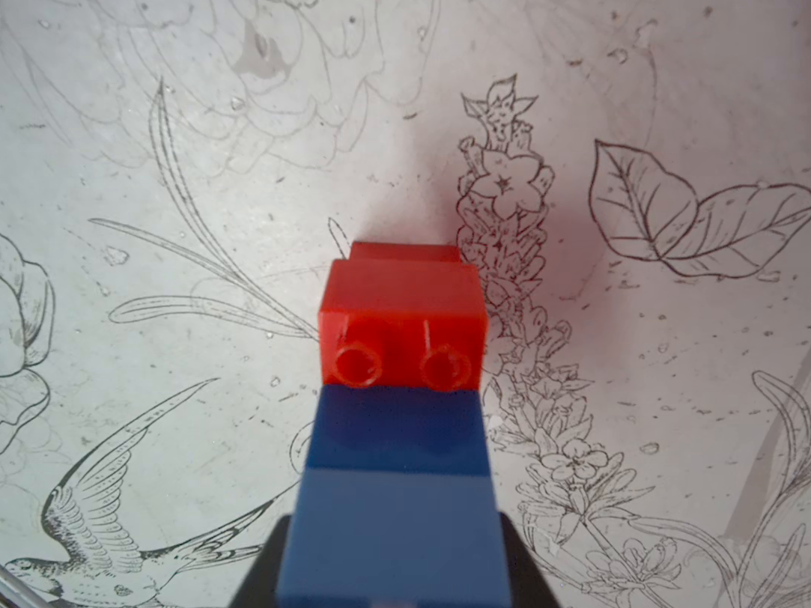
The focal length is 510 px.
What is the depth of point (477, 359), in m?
0.096
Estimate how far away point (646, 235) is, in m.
0.146
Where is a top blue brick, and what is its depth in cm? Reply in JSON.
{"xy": [381, 429], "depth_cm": 9.1}
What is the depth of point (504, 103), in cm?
13.1
